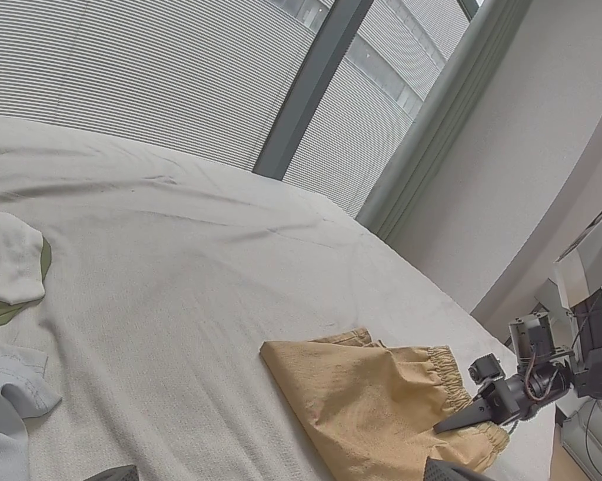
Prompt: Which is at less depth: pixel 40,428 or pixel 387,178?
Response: pixel 40,428

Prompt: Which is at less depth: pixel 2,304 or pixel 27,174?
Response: pixel 2,304

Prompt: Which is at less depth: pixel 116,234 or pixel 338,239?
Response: pixel 116,234

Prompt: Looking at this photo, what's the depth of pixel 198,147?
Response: roughly 1306 millimetres

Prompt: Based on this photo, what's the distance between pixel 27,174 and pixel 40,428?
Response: roughly 492 millimetres

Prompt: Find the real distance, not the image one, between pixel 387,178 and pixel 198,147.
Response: roughly 1123 millimetres

